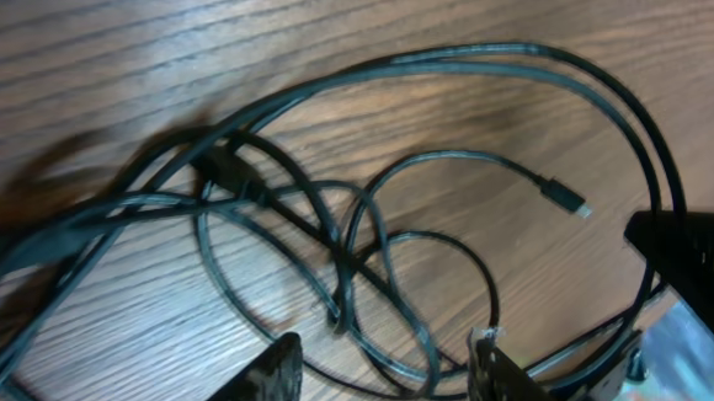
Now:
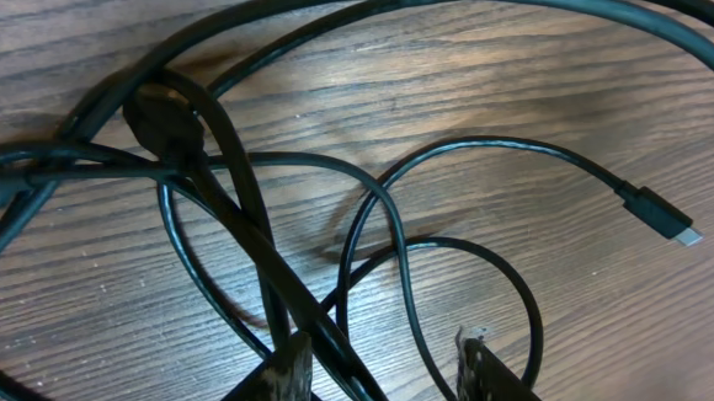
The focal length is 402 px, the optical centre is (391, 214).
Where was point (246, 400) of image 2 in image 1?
on the gripper
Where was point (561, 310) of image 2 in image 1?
[497, 276]
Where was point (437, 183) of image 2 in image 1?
[405, 189]
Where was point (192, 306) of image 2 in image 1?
[219, 317]
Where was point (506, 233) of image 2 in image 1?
[455, 221]
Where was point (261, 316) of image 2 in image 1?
[275, 316]
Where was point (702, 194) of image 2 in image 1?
[583, 175]
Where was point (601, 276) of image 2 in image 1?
[522, 245]
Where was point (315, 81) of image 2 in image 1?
[315, 119]
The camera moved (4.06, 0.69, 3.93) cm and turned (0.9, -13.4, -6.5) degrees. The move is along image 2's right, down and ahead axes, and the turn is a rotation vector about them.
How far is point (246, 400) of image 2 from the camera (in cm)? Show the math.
In image 1: it moves with the camera, so can't triangulate
Depth ≈ 6.2 cm
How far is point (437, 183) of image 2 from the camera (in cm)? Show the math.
In image 1: (405, 189)
Lens distortion: small
With the camera's turn undone = (405, 189) rotated by (-0.9, 13.4, 6.5) degrees = (504, 202)
Parallax in x = 504 - 437 = 67 px
Pixels from centre = 504 - 391 = 113 px
Depth = (focal length · move right - pixels from centre · move ahead) / parallax = (402 · 4.06 - 113 · 3.93) / 67 = (1632.12 - 444.09) / 67 = 1188.03 / 67 = 17.7 cm
